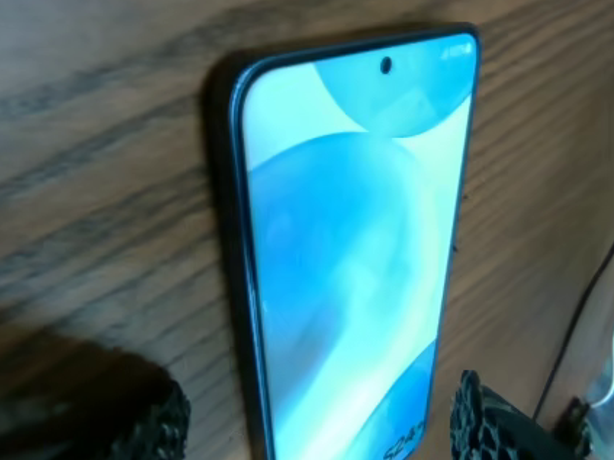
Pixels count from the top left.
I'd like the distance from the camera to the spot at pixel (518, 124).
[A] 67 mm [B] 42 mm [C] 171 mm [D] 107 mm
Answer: [C] 171 mm
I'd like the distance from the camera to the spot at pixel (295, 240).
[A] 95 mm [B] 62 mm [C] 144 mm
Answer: [A] 95 mm
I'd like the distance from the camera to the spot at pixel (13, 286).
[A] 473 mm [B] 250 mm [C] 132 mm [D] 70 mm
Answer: [D] 70 mm
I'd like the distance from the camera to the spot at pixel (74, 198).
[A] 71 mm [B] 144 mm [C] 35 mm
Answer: [A] 71 mm
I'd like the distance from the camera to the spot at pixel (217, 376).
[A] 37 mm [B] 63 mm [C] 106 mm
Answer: [C] 106 mm
